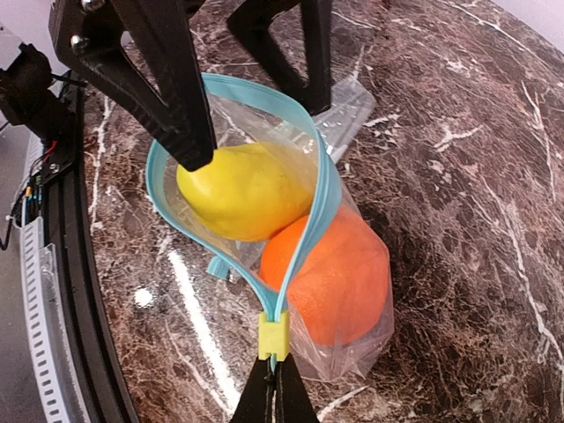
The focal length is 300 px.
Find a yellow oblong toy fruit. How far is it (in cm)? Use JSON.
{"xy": [256, 189], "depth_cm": 14.7}
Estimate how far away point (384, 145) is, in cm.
25.9
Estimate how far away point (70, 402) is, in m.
0.205
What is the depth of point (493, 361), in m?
0.165
